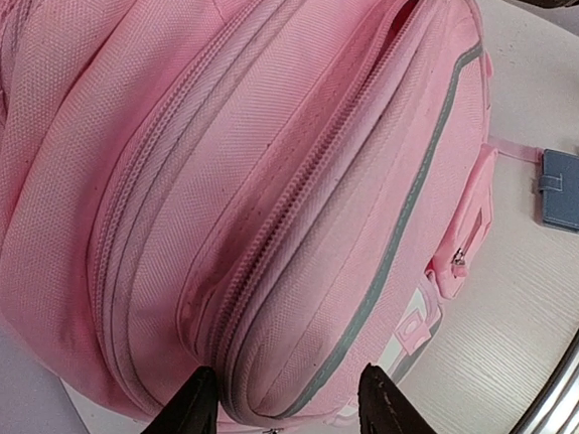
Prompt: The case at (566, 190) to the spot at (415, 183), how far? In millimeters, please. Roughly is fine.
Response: About 362 millimetres.

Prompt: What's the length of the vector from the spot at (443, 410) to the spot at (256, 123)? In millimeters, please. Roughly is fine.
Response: About 383 millimetres.

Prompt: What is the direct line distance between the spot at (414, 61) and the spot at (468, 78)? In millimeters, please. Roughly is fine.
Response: About 74 millimetres.

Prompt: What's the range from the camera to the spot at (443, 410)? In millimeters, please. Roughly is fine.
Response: About 320 millimetres.

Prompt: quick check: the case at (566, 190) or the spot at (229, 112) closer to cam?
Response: The spot at (229, 112).

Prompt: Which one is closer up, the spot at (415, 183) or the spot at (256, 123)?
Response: The spot at (256, 123).

